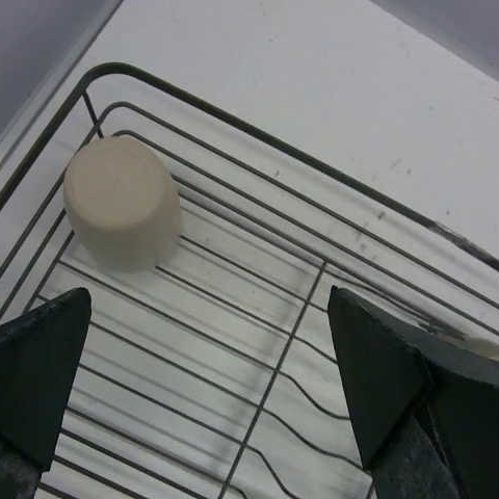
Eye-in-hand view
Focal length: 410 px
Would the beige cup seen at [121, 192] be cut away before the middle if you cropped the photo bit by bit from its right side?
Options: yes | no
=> no
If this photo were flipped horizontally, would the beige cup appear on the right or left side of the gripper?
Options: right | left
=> right
